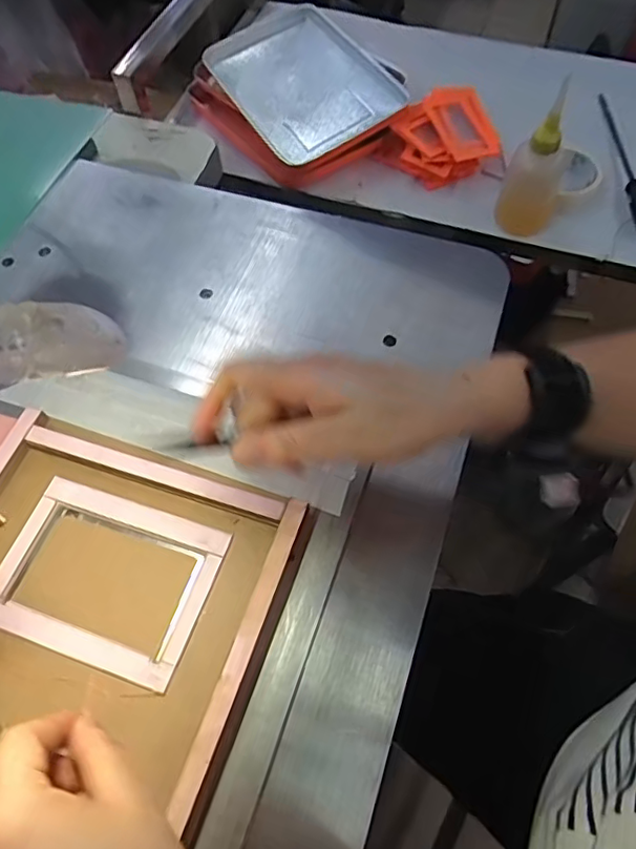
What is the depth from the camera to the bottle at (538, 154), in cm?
65.5
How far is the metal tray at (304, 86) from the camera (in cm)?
79.9
